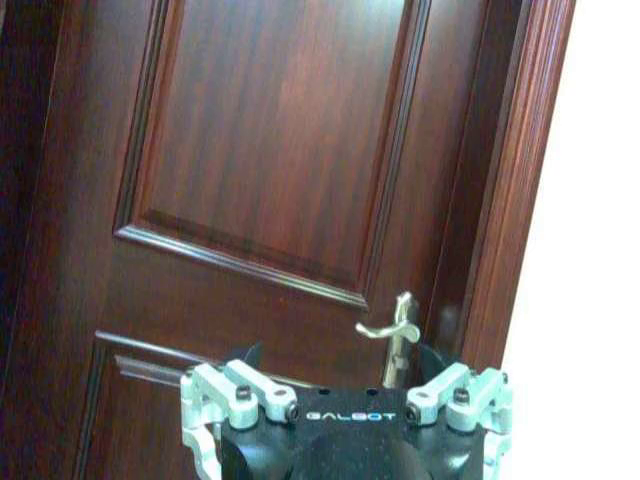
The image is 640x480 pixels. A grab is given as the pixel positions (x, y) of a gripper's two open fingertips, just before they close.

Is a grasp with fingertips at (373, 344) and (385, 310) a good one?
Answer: Yes

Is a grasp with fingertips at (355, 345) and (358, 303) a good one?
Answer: No

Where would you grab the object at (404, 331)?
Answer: [[380, 340], [381, 314]]

